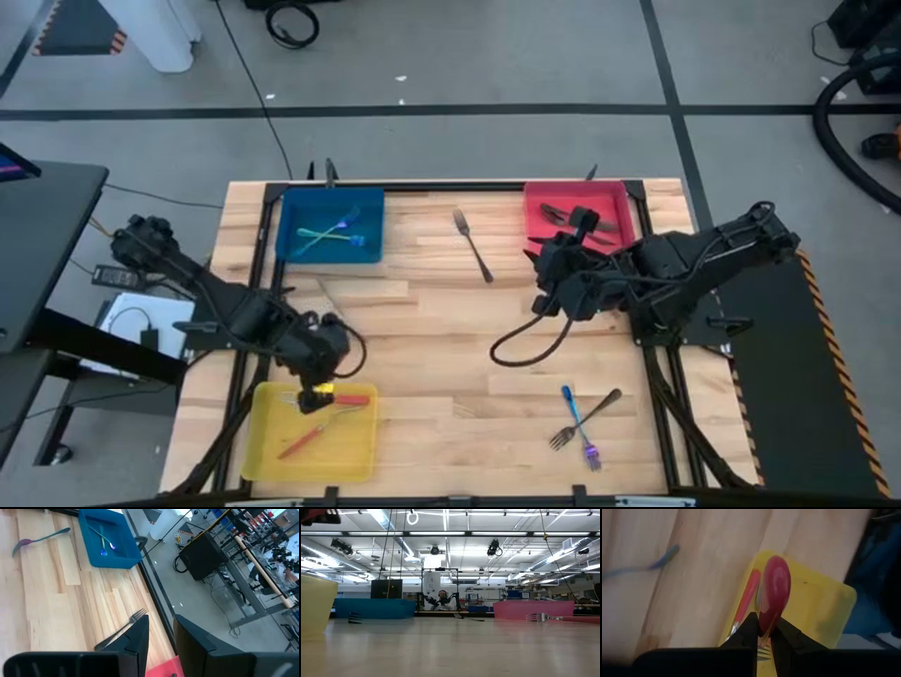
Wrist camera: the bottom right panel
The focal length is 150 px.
what depth is the surface at (799, 543) at
Options: 0.290 meters | 0.192 meters | 0.438 meters | 0.661 meters
0.290 meters

How far from the camera would you say the surface at (789, 522) is?
Options: 0.968 meters | 0.519 meters | 1.805 meters | 0.278 meters
0.278 meters

How far does the camera sit from the yellow tray at pixel (821, 609)?
Options: 0.099 meters | 0.325 meters | 0.179 meters | 0.590 meters
0.325 meters

Find the real distance, not the image one, between the yellow tray at pixel (821, 609) and the red handle at pixel (773, 593).
Options: 0.563 meters | 0.296 meters
0.296 meters

What distance is the red handle at pixel (773, 593) from the camera at?
Options: 0.045 meters | 0.066 meters | 0.021 meters | 0.031 meters
0.066 meters

How far away does the surface at (610, 615) sit from the point where this was shot?
Options: 0.228 meters | 0.321 meters
0.228 meters

